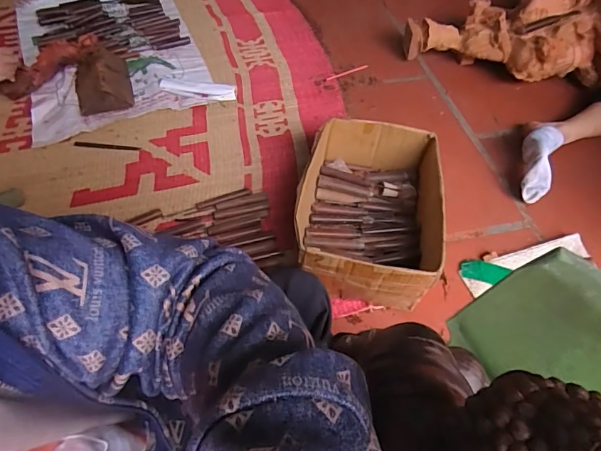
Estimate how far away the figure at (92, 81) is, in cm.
103.5
